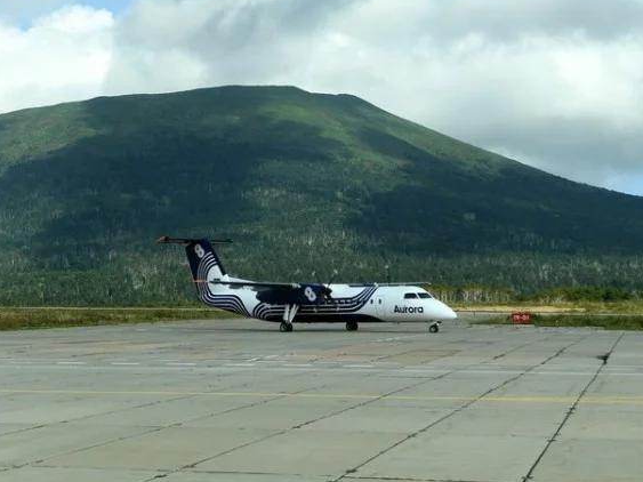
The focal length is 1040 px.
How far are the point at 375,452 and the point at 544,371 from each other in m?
16.4

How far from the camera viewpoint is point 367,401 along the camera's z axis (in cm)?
2306

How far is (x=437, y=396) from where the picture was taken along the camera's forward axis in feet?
78.8

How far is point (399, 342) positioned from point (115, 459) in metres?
34.8

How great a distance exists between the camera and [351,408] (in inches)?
855

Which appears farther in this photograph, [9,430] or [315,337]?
[315,337]

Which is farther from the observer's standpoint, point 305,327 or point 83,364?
point 305,327

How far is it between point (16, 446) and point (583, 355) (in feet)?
85.9

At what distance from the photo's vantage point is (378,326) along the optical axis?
7250 centimetres

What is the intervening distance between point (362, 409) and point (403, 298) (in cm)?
3708

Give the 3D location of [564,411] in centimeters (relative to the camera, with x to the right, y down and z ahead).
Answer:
(493, 346, 2086)

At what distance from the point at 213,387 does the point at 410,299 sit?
1279 inches

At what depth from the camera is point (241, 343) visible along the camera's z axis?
50.4m

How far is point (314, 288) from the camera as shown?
6131cm

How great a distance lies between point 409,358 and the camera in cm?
3787

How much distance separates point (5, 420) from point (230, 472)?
25.6 ft

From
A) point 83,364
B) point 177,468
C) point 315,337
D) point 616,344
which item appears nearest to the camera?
point 177,468

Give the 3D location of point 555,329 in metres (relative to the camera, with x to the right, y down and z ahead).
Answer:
(14.91, 5.65, 65.61)

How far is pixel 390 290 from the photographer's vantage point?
5915 cm

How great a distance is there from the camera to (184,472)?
1424 centimetres

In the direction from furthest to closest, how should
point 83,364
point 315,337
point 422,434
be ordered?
point 315,337 > point 83,364 > point 422,434

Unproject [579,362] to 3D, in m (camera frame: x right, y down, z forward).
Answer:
(8.76, 4.14, 34.93)

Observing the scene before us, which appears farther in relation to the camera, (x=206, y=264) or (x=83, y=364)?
(x=206, y=264)
